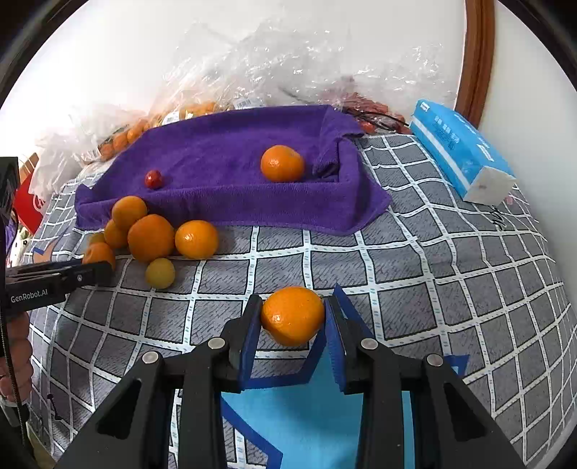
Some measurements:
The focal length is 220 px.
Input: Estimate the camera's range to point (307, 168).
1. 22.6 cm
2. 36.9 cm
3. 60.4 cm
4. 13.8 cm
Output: 1
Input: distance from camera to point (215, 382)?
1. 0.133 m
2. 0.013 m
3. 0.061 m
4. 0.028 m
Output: 3
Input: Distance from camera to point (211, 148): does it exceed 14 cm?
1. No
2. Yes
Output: 2
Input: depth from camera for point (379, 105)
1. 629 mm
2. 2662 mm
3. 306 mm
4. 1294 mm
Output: 3
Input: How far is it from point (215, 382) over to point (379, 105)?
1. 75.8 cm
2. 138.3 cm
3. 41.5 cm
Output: 3
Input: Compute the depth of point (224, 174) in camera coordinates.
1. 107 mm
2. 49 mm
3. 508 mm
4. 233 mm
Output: 4
